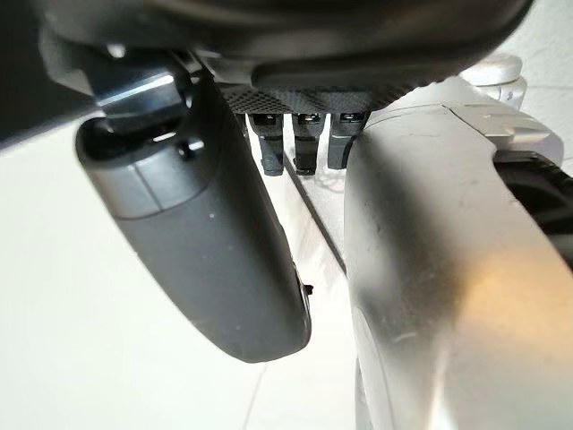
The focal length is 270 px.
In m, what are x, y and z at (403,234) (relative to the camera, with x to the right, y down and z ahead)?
(0.037, 0.003, 0.085)

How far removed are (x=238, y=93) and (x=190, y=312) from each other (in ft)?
0.192

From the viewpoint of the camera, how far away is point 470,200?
3.51 inches

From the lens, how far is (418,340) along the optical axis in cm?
6.6

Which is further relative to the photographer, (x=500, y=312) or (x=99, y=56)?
(x=500, y=312)

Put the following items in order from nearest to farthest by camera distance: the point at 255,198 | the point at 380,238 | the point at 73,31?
the point at 73,31
the point at 255,198
the point at 380,238

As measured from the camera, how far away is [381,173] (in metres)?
0.105

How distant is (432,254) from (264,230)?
48 mm

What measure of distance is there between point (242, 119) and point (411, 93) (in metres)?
0.091

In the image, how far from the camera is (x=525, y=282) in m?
0.069

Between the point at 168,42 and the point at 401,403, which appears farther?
the point at 401,403

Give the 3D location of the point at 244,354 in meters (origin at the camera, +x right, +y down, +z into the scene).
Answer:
(-0.013, 0.042, 0.089)

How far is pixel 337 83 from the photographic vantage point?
0.057 m

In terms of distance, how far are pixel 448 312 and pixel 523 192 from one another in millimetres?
50

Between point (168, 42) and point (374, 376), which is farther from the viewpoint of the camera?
point (374, 376)

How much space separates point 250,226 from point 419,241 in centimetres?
5.2

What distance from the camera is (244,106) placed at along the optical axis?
0.272 ft

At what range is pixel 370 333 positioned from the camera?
0.298 ft

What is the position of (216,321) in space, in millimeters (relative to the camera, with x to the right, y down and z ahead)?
(-19, 26, 74)

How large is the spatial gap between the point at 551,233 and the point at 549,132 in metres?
0.066

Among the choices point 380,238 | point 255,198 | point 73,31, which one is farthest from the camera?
point 380,238

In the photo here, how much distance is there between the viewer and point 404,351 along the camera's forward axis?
0.230 feet

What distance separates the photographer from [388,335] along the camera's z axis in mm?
78
